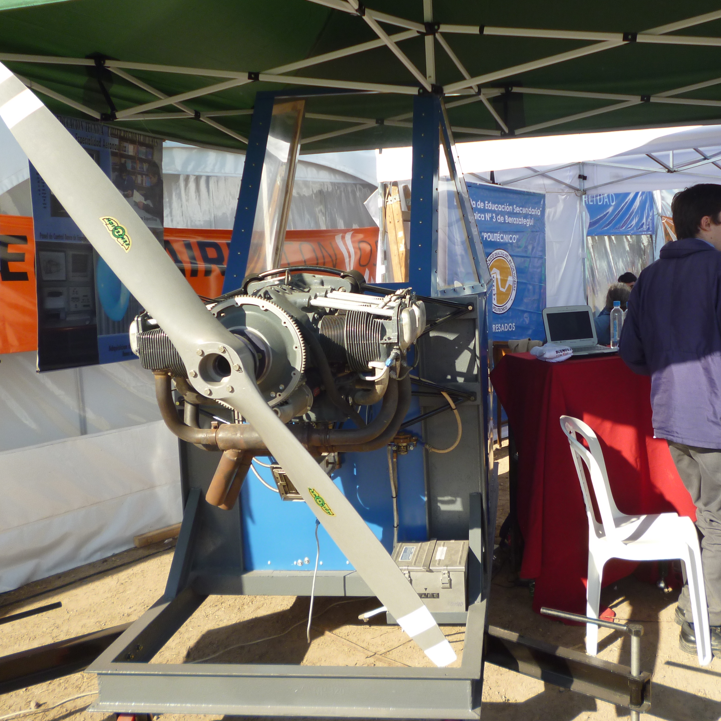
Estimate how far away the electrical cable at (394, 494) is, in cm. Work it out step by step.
Endpoints: (391, 446), (393, 548)
True size ≈ 37.1 cm
Size in the image = √((393 − 391)² + (548 − 446)²) = 102 px
Focal length ≈ 830 px
Distance from the camera = focal length × true size ÷ size in the image = 830 × 37.1 ÷ 102 = 301.9 cm
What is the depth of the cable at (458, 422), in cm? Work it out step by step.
Endpoints: (447, 393), (429, 451)
True size ≈ 21.8 cm
Size in the image = √((447 − 429)² + (451 − 393)²) = 61 px
Distance from the camera = focal length × true size ÷ size in the image = 830 × 21.8 ÷ 61 = 296.6 cm
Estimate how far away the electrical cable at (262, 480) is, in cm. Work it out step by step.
Endpoints: (252, 459), (278, 491)
True size ≈ 13.2 cm
Size in the image = √((278 − 252)² + (491 − 459)²) = 41 px
Distance from the camera = focal length × true size ÷ size in the image = 830 × 13.2 ÷ 41 = 267.2 cm
